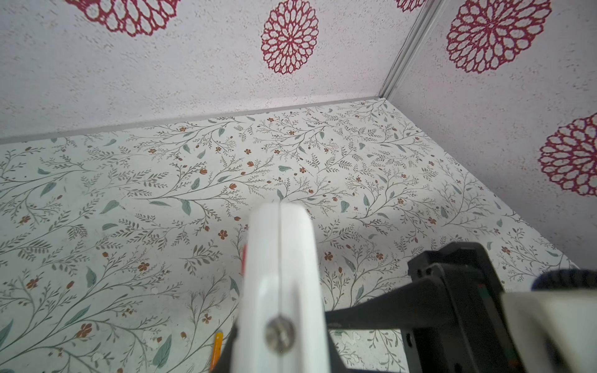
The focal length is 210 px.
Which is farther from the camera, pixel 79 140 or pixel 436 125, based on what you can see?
pixel 436 125

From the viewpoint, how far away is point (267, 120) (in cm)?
60.9

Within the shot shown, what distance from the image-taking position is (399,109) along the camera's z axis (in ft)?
2.704

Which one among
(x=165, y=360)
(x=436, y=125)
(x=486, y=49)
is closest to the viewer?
(x=165, y=360)

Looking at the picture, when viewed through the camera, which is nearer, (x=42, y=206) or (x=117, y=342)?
(x=117, y=342)

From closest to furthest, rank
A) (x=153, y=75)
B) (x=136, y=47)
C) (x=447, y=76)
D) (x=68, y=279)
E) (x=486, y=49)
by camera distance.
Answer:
(x=68, y=279)
(x=136, y=47)
(x=153, y=75)
(x=486, y=49)
(x=447, y=76)

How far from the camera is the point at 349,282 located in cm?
36.6

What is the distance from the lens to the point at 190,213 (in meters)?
0.396

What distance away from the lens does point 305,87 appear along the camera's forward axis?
69.5 cm

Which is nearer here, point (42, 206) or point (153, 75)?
point (42, 206)

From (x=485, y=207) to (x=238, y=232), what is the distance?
2.057 feet

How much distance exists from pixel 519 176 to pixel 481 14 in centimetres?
42.3

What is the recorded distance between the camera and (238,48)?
1.735 feet

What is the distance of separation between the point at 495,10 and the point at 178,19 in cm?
78.4

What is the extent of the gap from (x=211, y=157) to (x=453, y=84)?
0.758 metres

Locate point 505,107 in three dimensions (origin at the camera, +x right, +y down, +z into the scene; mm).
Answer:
(606, -195, 562)

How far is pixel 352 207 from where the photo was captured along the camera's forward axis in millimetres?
466

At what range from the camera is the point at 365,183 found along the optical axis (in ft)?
1.703

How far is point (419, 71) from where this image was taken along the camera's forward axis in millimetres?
731

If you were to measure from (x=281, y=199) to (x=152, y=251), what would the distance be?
0.248 m

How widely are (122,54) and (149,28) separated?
79 mm

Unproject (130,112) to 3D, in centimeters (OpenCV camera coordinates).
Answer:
(-37.5, -16.8, 52.3)

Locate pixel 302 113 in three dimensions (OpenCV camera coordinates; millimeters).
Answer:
(68, -210, 658)
